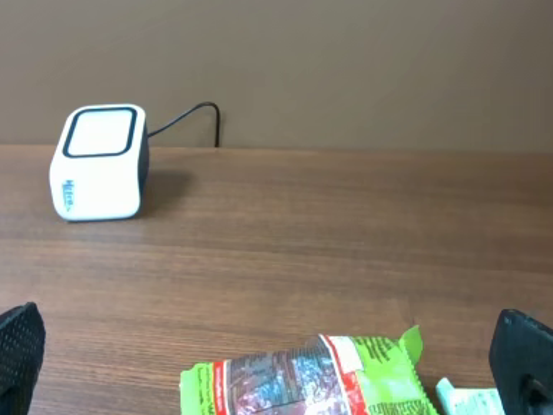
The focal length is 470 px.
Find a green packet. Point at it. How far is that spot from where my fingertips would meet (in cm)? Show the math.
Where the fingertips would meet: pixel (266, 331), depth ~ 9.5 cm
Green packet: pixel (344, 378), depth ~ 24.0 cm
Forward = object depth - fingertip depth = 24.0 - 9.5 = 14.5 cm
Right of the fingertips ~ 4.0 cm
Down from the fingertips ~ 7.8 cm
Straight-line distance = sqrt(forward**2 + right**2 + down**2) = sqrt(14.5**2 + 4.0**2 + 7.8**2) = 16.9 cm
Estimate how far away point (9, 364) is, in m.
0.083
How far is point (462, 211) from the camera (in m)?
0.478
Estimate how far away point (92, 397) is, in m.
0.294
